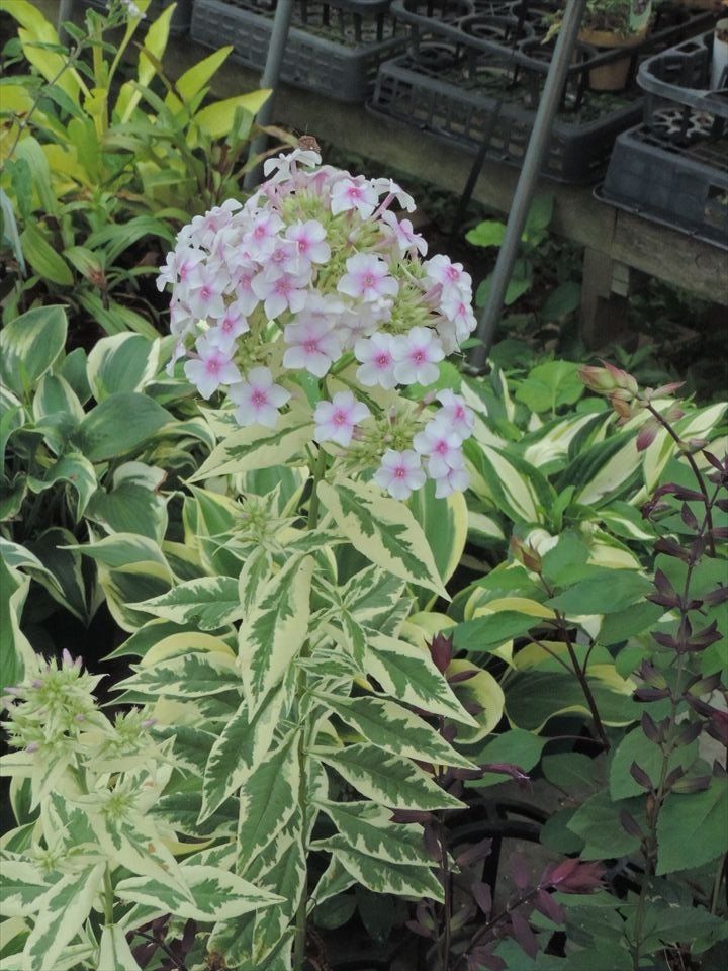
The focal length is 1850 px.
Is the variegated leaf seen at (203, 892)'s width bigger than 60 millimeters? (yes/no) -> No
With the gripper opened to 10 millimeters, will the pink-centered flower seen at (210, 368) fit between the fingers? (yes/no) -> No
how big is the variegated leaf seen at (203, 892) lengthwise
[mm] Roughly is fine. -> 95
